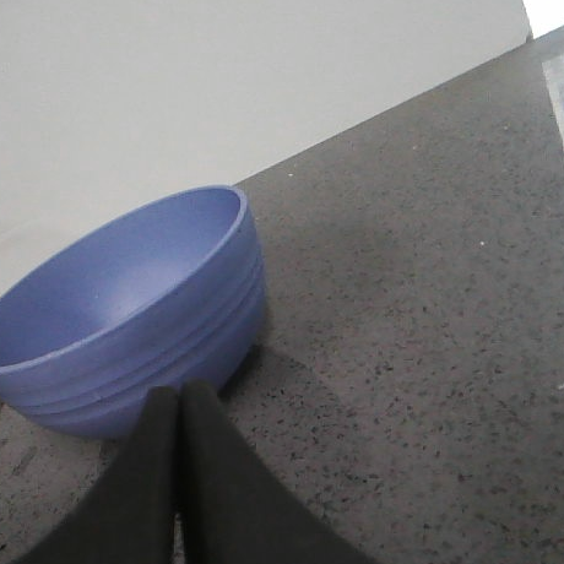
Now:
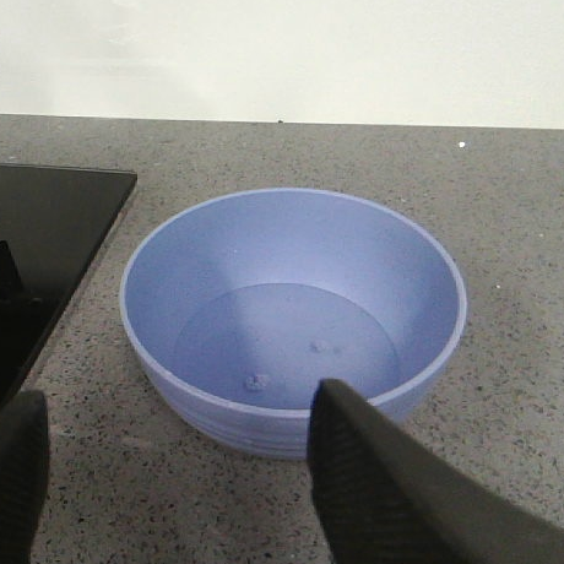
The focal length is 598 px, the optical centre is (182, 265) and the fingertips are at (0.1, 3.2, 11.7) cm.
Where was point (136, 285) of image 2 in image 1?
out of view
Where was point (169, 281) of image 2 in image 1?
[36, 339]
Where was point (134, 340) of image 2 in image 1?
out of view
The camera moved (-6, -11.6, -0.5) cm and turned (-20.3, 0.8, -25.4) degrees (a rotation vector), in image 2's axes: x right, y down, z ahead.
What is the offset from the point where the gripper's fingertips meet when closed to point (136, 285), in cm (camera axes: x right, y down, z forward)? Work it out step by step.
Match in image 1: out of view, so can't triangulate
Depth ≈ 28.2 cm
Right of the camera = (x - centre x) × depth / focal length = (136 - 182) × 28.2 / 598 = -2.2 cm
Down from the camera = (y - centre y) × depth / focal length = (285 - 265) × 28.2 / 598 = 0.9 cm
Offset = (right, down, depth) - fingertips = (-2.2, 0.9, 28.2) - (0.1, 3.2, 11.7) = (-2.3, -2.3, 16.5) cm
Between the fingers? no
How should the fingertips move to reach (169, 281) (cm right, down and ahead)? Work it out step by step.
Match in image 1: (36, 339)
Lens distortion: small
Corrected for the turn = (36, 339) rotated by (20.3, -0.8, 25.4) degrees = (51, 55)
Disparity in y = 55 - 281 = -226 px
Pixels from centre = 55 - 265 = -210 px
Depth = (focal length × move down - pixels from centre × move ahead) / disparity = (598 × (-11.6) - (-210) × (-0.5)) / (-226) = (-6936.8 - 105) / (-226) = -7041.8 / (-226) = 31.2 cm
Right of the camera = (x - centre x) × depth / focal length = (169 - 182) × 31.2 / 598 = -0.7 cm
Down from the camera = (y - centre y) × depth / focal length = (281 - 265) × 31.2 / 598 = 0.8 cm
Offset = (right, down, depth) - fingertips = (-0.7, 0.8, 31.2) - (0.1, 3.2, 11.7) = (-0.8, -2.4, 19.5) cm
Between the fingers? no
